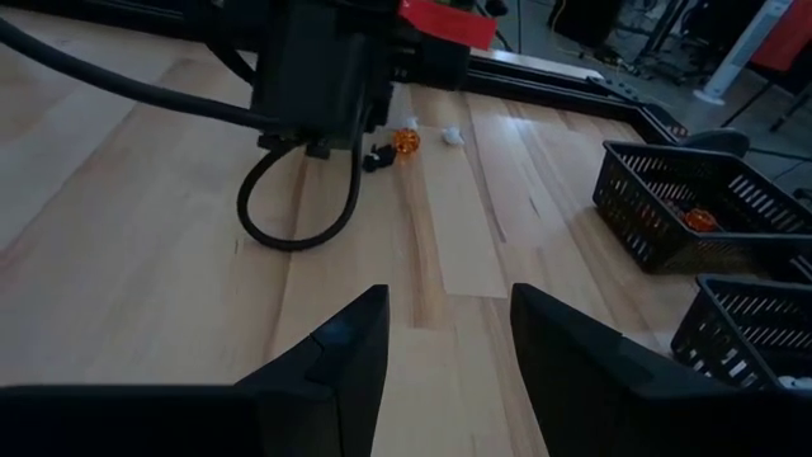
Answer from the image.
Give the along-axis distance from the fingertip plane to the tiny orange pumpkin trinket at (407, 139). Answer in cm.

25.9

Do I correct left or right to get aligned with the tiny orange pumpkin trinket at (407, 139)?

left

